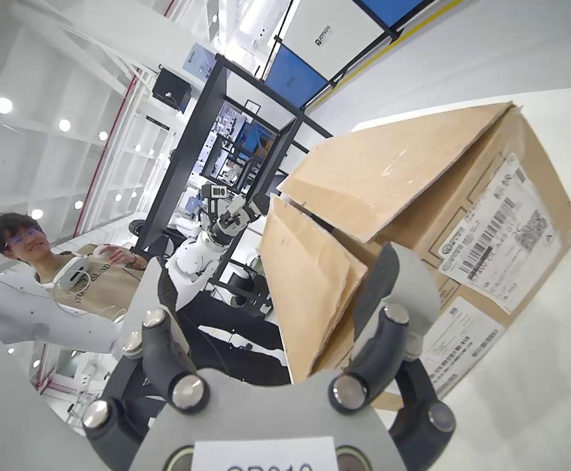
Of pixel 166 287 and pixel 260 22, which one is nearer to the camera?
pixel 166 287

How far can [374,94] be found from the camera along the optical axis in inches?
78.71

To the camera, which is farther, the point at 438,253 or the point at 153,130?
the point at 153,130

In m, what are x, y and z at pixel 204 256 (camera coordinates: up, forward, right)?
(-0.050, 0.538, -0.192)

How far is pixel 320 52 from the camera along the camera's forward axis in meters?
2.768

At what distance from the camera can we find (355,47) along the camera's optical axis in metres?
2.446

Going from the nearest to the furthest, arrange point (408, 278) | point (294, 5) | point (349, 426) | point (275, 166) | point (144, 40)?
point (349, 426) → point (408, 278) → point (275, 166) → point (294, 5) → point (144, 40)

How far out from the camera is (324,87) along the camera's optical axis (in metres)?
3.322

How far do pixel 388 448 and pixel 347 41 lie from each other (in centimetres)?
344.2

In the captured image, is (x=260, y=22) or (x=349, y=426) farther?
(x=260, y=22)

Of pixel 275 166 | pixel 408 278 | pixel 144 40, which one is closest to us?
pixel 408 278

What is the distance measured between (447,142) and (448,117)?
0.029 meters

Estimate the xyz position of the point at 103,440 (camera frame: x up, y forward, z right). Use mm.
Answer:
(-56, 55, -49)

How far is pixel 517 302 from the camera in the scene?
0.579 ft

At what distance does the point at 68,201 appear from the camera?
4037 mm

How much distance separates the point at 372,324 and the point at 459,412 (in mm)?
226

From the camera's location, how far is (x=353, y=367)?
65 mm

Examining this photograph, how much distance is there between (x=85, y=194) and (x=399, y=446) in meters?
6.109

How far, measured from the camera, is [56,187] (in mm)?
3662

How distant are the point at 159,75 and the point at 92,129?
6.031ft

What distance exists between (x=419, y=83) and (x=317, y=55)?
2.014m

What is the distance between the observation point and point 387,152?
0.623 feet

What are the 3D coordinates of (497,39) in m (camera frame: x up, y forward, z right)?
(1.104, 1.011, 1.192)
